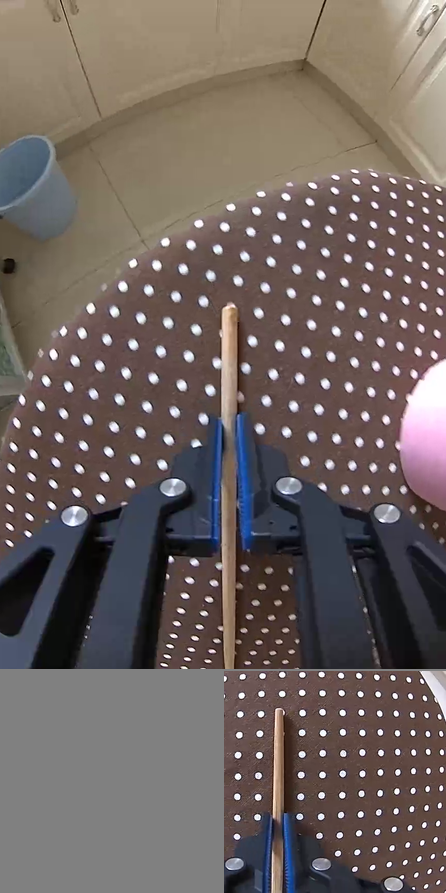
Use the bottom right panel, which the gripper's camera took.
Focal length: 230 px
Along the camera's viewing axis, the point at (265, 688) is 0.138 metres out.
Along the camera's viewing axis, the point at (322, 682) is 0.146 metres out.
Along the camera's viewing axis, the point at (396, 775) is 0.162 metres out.
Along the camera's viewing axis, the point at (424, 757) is 0.166 metres out.
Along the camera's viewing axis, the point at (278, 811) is 0.137 metres out.
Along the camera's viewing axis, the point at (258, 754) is 0.141 metres out.
